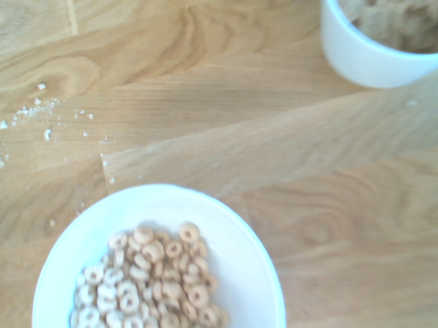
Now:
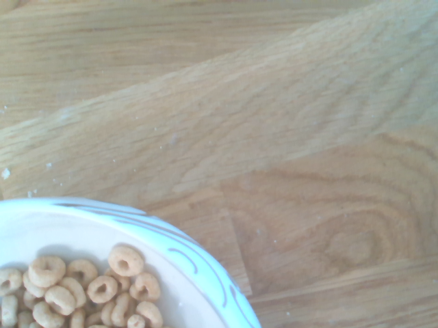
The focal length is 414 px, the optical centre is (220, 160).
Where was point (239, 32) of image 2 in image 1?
[258, 109]
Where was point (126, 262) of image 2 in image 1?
[189, 232]
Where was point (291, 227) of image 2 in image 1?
[283, 220]
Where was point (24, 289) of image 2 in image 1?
[128, 246]
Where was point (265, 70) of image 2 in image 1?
[271, 130]
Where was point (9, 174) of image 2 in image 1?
[113, 181]
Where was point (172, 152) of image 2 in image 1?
[215, 173]
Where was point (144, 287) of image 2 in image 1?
[198, 249]
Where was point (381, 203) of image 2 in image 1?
[334, 208]
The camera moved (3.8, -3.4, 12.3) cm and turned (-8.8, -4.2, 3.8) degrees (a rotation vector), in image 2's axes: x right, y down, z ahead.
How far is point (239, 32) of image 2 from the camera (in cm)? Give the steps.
Same point in image 1: (258, 109)
Lens distortion: small
Without the rotation = (258, 109) rotated by (8.8, 4.2, -3.8) degrees = (285, 38)
Shift in x = 285 - 239 = 46 px
Pixels from centre = 285 - 220 = 65 px
Depth = (focal length * move right - pixels from centre * move ahead) / shift = (414 * 3.8 - 65 * 12.3) / 46 = (1573.2 - 799.5) / 46 = 773.7 / 46 = 16.8 cm
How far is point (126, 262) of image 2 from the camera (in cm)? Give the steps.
Same point in image 1: (189, 232)
Lens distortion: small
Without the rotation = (189, 232) rotated by (8.8, 4.2, -3.8) degrees = (222, 168)
Shift in x = 222 - 126 = 96 px
Pixels from centre = 222 - 220 = 2 px
Depth = (focal length * move right - pixels from centre * move ahead) / shift = (414 * 3.8 - 2 * 12.3) / 96 = (1573.2 - 24.6) / 96 = 1548.6 / 96 = 16.1 cm
